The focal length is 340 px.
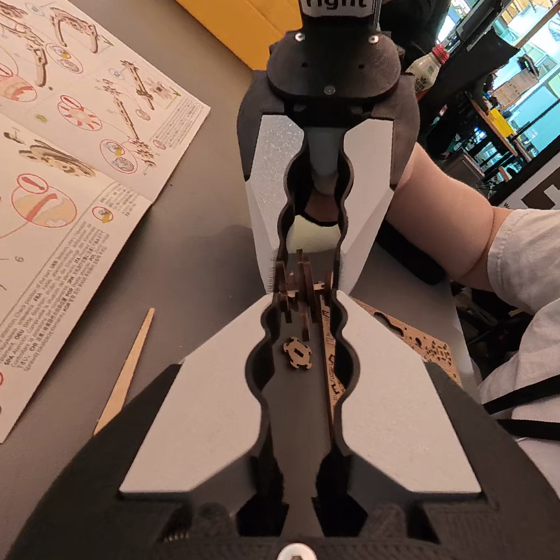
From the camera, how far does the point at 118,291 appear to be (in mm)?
175

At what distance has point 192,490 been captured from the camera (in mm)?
60

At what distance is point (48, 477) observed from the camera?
0.381 feet

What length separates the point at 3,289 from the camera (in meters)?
0.138

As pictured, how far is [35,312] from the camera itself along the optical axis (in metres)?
0.140

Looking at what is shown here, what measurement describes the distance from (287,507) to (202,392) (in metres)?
0.109

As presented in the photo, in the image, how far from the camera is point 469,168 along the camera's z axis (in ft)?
12.794

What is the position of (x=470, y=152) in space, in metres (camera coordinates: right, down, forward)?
(2.448, -1.567, 4.434)

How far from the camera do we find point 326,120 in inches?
8.11

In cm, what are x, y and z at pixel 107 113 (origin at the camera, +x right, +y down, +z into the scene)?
(-10.7, -10.2, 24.8)

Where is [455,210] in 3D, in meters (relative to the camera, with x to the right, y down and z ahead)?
(0.197, -0.073, 0.379)

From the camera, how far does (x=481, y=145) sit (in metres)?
4.232

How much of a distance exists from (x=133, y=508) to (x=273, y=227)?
133 millimetres

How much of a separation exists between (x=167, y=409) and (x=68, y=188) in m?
0.136

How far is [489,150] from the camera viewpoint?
14.723 feet
